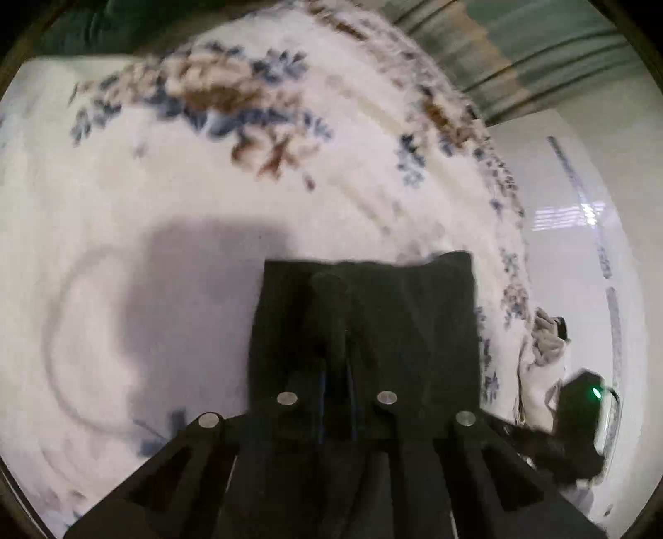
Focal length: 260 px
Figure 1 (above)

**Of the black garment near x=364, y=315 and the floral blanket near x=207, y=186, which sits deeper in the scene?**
black garment

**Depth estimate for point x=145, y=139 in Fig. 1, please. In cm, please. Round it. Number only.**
11

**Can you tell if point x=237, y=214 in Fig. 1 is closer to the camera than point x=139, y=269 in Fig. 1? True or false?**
False.

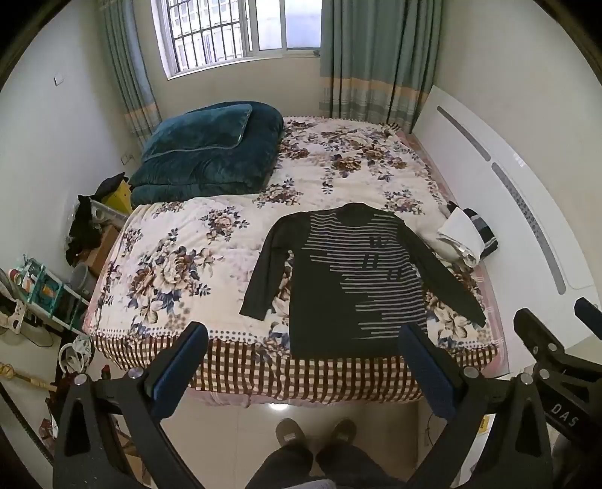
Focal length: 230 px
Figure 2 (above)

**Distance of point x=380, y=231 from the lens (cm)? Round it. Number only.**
90

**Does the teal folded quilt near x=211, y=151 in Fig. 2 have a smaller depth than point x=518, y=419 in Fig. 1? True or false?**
False.

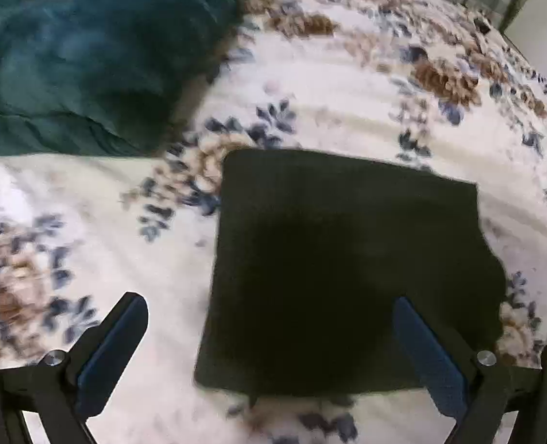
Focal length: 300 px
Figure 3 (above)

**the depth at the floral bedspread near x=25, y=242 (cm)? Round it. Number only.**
26

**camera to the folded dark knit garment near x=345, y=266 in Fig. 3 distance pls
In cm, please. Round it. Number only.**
26

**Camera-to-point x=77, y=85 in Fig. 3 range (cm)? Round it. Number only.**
23

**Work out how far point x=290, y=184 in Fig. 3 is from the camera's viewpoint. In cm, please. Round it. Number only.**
29

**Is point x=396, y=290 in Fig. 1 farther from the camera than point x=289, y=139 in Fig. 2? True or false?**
False.

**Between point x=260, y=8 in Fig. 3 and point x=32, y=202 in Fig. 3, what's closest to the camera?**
point x=32, y=202 in Fig. 3

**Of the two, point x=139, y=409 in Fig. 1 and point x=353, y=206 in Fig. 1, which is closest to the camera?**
point x=139, y=409 in Fig. 1

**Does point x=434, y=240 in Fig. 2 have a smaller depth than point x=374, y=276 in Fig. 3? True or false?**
False.

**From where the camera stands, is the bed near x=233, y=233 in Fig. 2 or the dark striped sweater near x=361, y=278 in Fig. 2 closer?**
dark striped sweater

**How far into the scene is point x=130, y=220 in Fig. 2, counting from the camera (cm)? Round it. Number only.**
98

